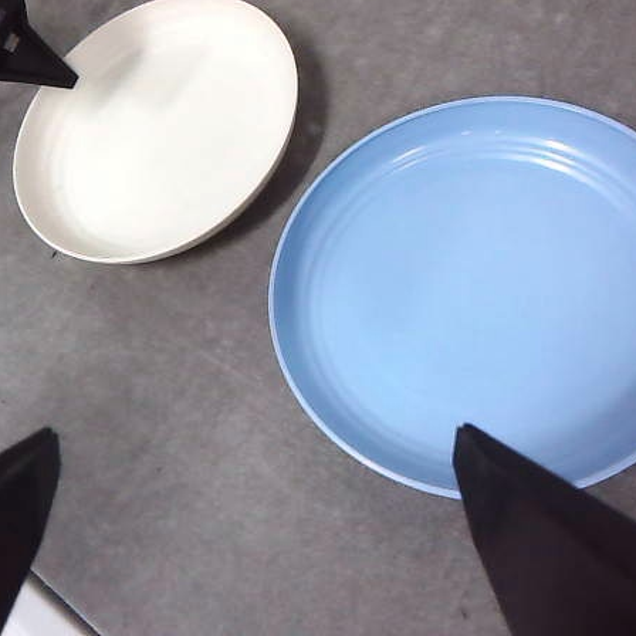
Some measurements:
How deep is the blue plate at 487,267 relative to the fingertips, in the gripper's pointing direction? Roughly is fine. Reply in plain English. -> Ignoring sideways offset, the blue plate at 487,267 is ahead of the fingertips along the gripper's axis by 20cm.
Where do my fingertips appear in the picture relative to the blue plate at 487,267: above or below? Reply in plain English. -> The fingertips appear below the blue plate at 487,267 in the picture.
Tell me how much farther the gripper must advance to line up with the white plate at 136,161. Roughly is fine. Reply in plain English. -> The gripper's remaining advance to be level with the white plate at 136,161 is 33cm.
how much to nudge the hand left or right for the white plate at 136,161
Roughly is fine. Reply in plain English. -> The side offset from the fingertips to the white plate at 136,161 works out to 8cm left.
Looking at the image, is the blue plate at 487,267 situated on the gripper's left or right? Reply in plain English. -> In the photo, the blue plate at 487,267 is found to the right of the gripper.
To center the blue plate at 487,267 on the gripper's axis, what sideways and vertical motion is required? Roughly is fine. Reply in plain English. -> The sideways and vertical offset from the gripper's axis to the blue plate at 487,267 is 11cm right and 3cm down.
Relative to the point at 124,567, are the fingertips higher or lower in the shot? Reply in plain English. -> The fingertips are higher in the shot.
